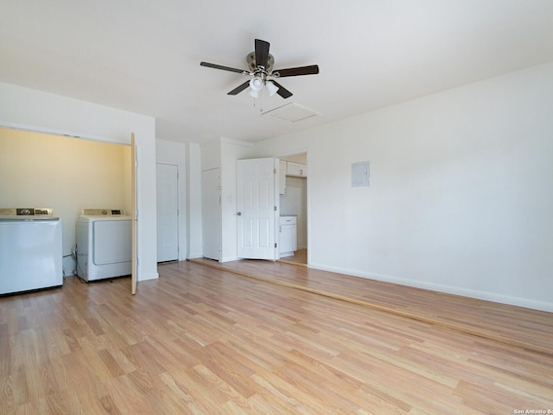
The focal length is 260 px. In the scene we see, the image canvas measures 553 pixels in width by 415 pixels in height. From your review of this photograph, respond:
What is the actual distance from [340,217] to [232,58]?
2794 millimetres

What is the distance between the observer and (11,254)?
138 inches

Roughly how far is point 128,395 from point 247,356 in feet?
2.46

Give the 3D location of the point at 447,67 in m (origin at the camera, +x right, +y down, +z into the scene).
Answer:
(1.77, -1.45, 2.66)

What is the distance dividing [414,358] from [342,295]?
135 centimetres

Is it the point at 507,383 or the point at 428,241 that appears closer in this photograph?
the point at 507,383

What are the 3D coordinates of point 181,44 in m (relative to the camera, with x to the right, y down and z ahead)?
(-0.83, -1.43, 2.36)

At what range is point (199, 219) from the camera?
6.01 meters

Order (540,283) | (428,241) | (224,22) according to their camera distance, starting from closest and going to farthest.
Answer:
1. (224,22)
2. (540,283)
3. (428,241)

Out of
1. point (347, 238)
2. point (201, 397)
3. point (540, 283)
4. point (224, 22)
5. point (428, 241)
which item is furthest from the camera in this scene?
point (347, 238)

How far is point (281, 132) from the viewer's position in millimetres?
5113

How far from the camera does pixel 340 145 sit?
14.1ft

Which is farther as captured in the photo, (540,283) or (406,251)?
(406,251)

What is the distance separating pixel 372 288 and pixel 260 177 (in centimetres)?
307

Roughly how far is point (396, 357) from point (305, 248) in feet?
16.7

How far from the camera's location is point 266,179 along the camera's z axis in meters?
5.39

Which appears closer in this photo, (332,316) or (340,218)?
(332,316)

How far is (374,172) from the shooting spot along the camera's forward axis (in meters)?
3.89

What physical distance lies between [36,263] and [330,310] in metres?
3.86

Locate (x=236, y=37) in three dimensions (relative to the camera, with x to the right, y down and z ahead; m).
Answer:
(-0.33, -1.43, 2.24)

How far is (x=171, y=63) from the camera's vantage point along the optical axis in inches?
105

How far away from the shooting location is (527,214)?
267cm

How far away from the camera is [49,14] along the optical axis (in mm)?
2029
